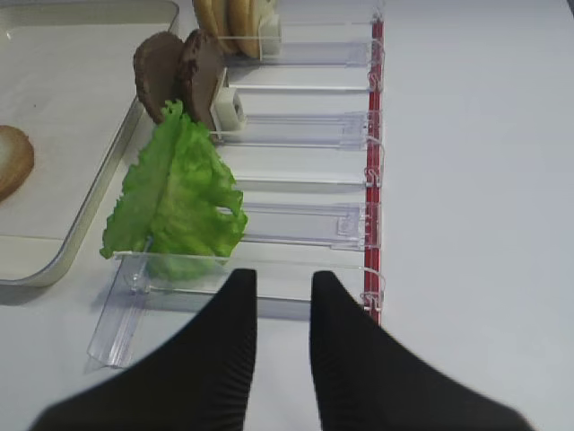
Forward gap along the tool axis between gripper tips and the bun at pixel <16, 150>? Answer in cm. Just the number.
28.0

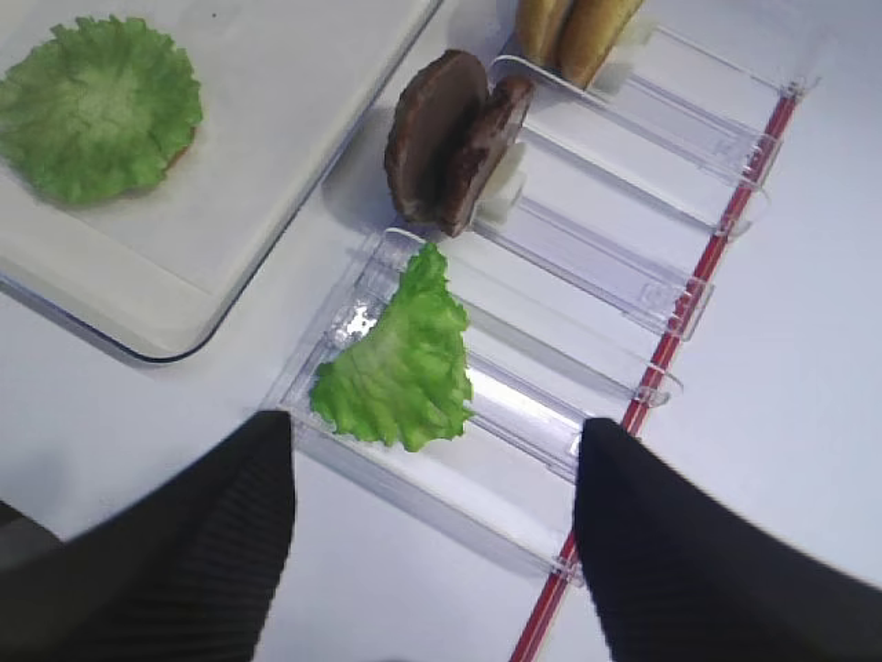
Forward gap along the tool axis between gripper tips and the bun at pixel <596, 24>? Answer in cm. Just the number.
27.7

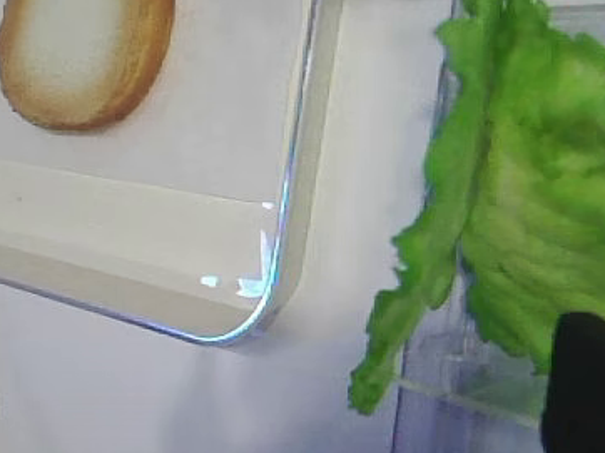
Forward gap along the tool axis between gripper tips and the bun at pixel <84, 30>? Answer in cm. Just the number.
23.0

